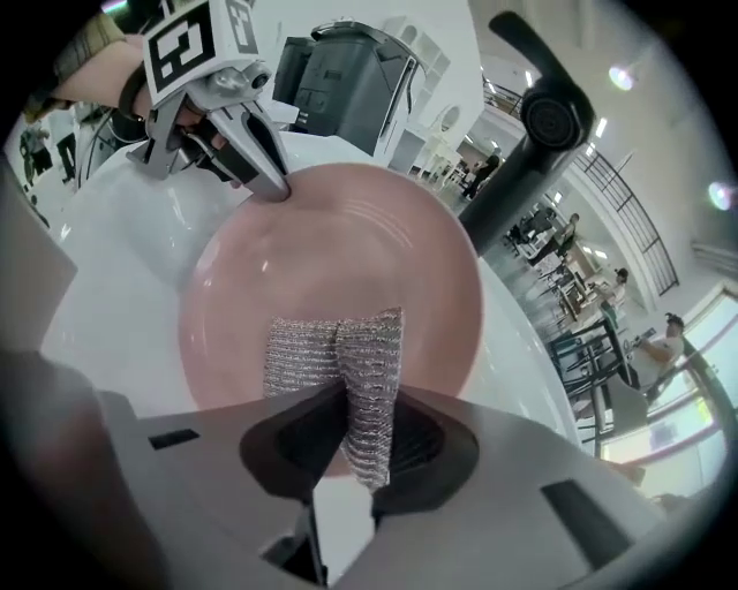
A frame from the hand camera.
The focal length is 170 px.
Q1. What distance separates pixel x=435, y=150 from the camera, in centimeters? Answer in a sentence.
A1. Pixel x=435, y=150 sits 218.8 cm from the camera.

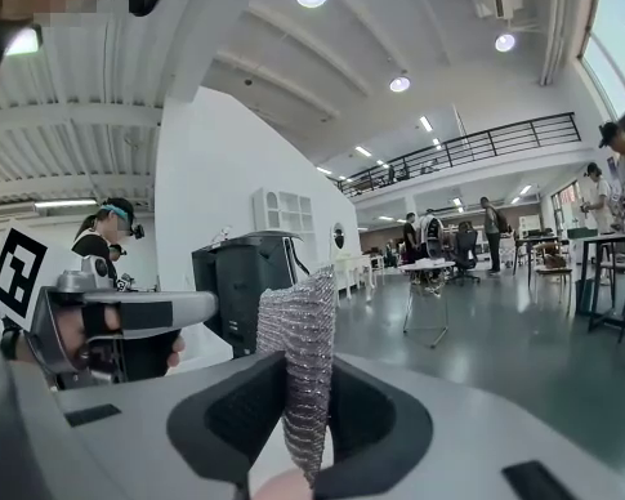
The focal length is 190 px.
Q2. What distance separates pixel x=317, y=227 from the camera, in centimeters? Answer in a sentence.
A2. Pixel x=317, y=227 sits 350.9 cm from the camera.

